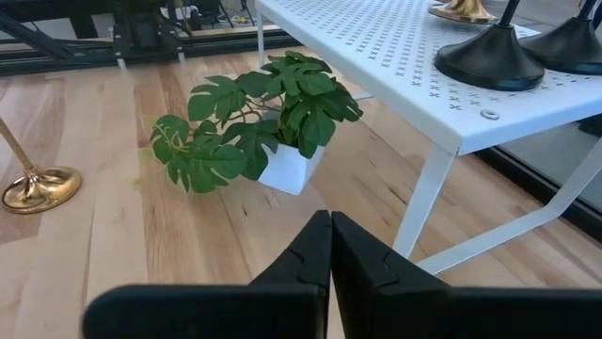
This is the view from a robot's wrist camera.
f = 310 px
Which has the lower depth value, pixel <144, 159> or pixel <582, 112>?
In the comparison between pixel <144, 159> and pixel <582, 112>, the closer to the camera is pixel <582, 112>.

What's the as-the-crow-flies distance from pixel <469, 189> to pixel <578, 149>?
The direct distance between pixel <469, 189> and pixel <578, 149> works out to 17.2 centimetres.

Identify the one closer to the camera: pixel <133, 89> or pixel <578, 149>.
When pixel <133, 89> and pixel <578, 149> are compared by distance to the camera, the closer is pixel <578, 149>.

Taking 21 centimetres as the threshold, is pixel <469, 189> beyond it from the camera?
Yes

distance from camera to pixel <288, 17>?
The image puts pixel <288, 17> at a depth of 30.2 centimetres.

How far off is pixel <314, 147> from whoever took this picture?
The camera sees pixel <314, 147> at a depth of 26.3 centimetres.

